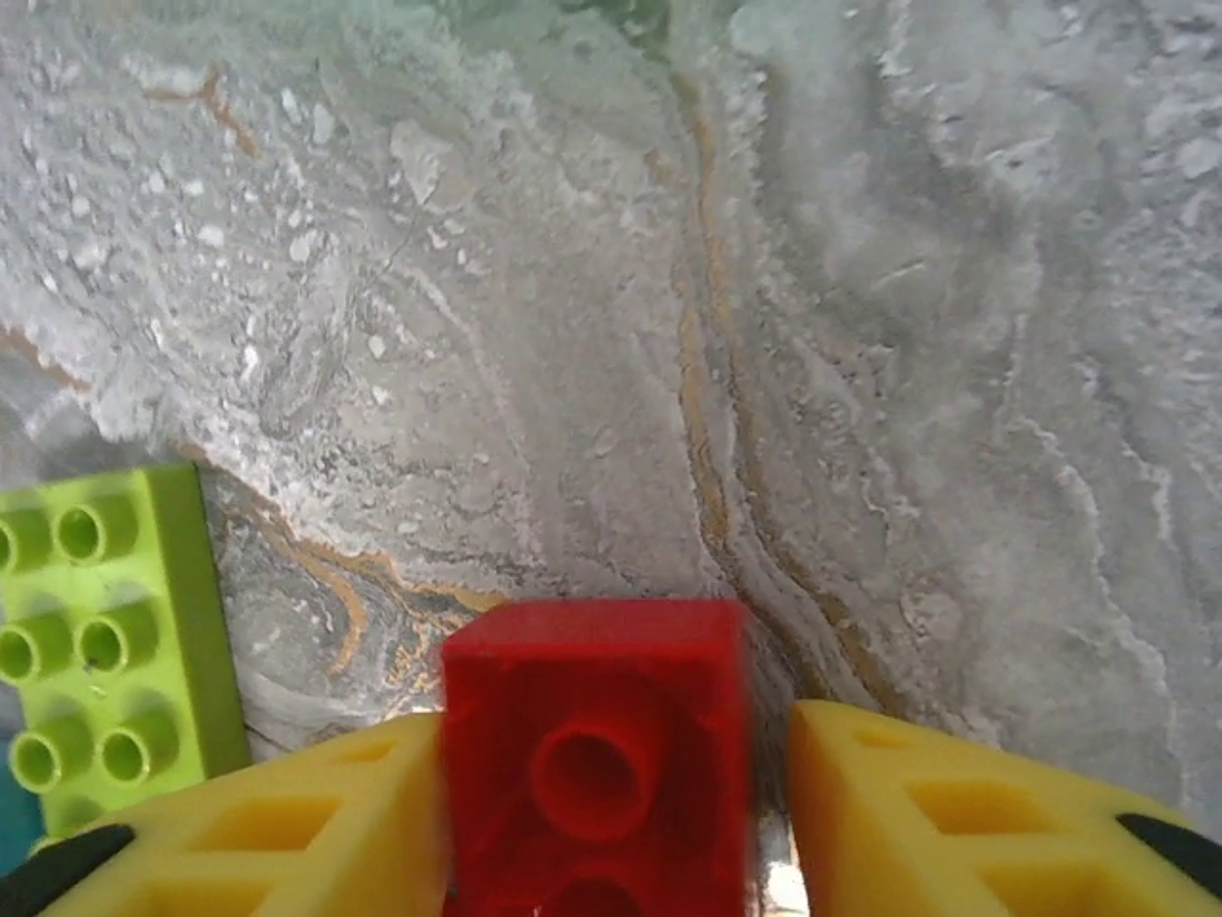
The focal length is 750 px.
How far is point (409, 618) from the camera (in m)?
0.11
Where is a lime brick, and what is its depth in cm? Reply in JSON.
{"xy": [96, 652], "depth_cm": 10.5}
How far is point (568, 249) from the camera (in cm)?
9.7
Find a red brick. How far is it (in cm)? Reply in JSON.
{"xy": [594, 726], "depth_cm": 7.6}
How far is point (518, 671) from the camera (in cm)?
8.0
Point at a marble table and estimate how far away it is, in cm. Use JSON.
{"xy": [917, 287], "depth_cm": 8.8}
